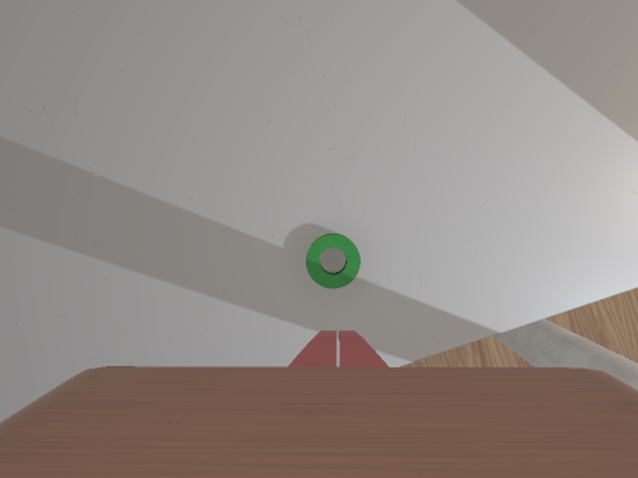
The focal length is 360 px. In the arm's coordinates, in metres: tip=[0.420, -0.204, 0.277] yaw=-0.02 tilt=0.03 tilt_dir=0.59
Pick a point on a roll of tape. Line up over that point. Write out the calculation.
Roll of tape: at (332, 276)
Going straight down, the gripper lands at: (332, 259)
Gap right in the picture ≈ 0.000 m
Gap up in the picture ≈ -0.018 m
Picture right, in the arm's axes = (cos(yaw), sin(yaw)) = (cos(-0.02), sin(-0.02)) = (1.000, -0.020)
Picture up, in the arm's axes = (-sin(yaw), cos(yaw)) = (0.020, 1.000)
Move = gap right × picture right + gap up × picture up = 0.000 × (1.000, -0.020) + (-0.018) × (0.020, 1.000) = (0.000, -0.018) m
Target = tip + move = (0.420, -0.204) + (0.000, -0.018) = (0.420, -0.222) m
Distance to move = √(0.000² + (-0.018)²) = 0.018 m
Lined up before moving (within 0.02 m)? 0.018 < 0.02, so yes
